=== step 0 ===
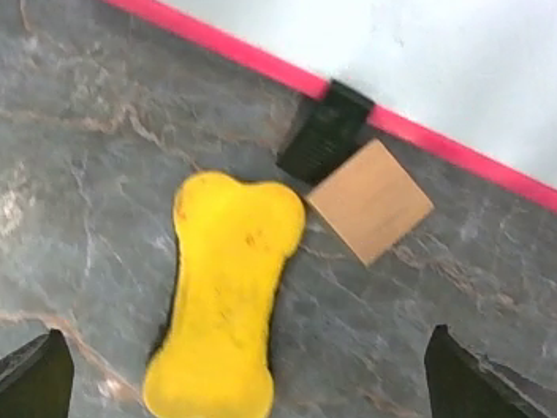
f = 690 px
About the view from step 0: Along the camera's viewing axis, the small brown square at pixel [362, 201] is 18.5cm out.
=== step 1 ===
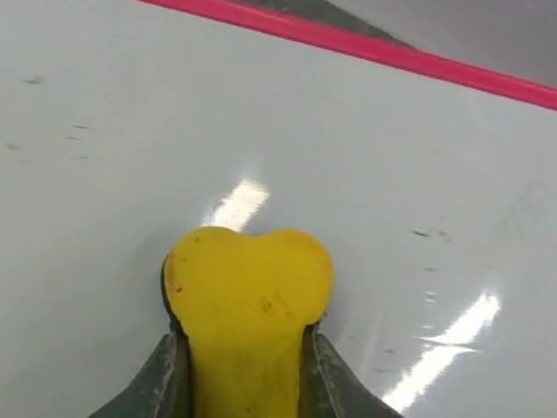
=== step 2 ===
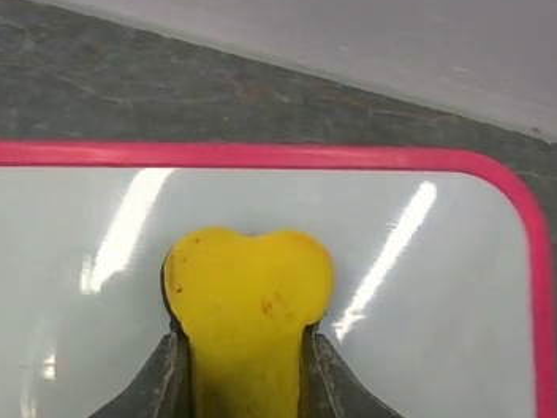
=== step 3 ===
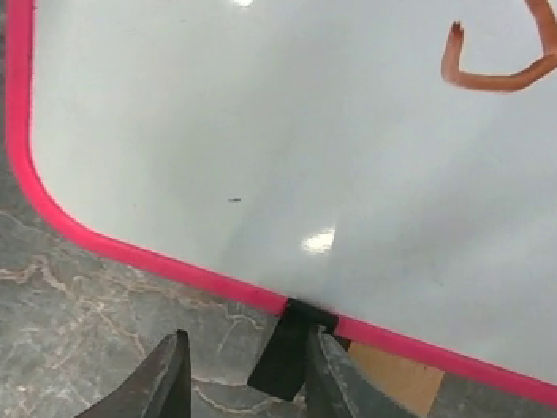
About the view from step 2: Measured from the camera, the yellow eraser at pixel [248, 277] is 14.3cm away.
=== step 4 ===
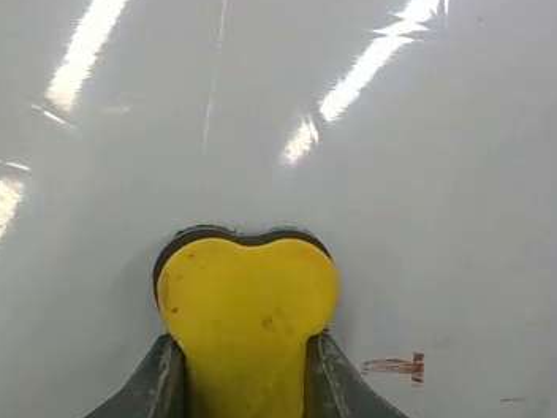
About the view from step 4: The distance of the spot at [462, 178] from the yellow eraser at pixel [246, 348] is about 6.8cm.
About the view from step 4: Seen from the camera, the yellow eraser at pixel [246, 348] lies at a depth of 13.3cm.
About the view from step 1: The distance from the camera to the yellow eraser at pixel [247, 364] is 13.9cm.
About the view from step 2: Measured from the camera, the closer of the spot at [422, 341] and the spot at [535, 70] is the spot at [422, 341].
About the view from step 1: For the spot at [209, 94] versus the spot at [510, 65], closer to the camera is the spot at [209, 94].
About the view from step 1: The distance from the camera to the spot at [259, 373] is 13.9cm.
